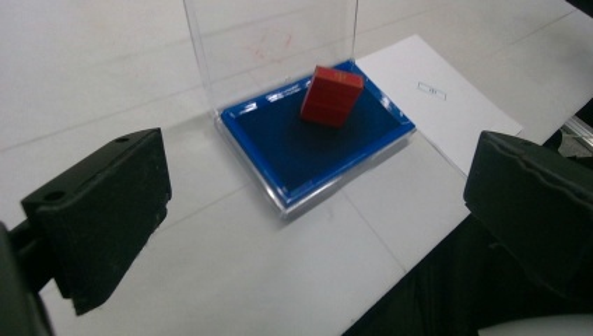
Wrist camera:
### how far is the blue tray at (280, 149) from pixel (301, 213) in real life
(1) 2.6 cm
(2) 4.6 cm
2

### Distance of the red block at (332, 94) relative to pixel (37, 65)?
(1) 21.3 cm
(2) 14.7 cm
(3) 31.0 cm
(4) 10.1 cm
1

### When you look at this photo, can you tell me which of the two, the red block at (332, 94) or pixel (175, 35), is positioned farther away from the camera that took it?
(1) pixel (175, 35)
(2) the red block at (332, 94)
1

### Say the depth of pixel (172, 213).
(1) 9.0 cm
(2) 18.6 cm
2

